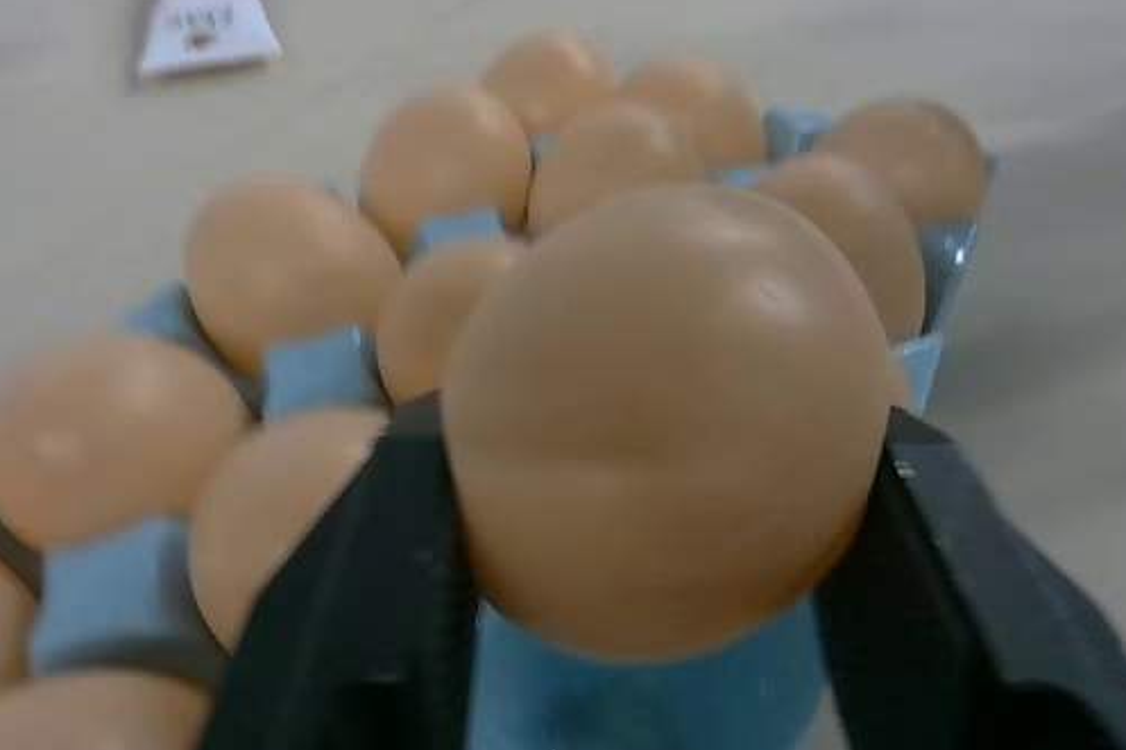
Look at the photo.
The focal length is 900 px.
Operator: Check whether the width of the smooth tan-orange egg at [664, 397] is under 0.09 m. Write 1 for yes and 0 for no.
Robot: 1
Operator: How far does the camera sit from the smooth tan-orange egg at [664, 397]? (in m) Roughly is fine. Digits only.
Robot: 0.07
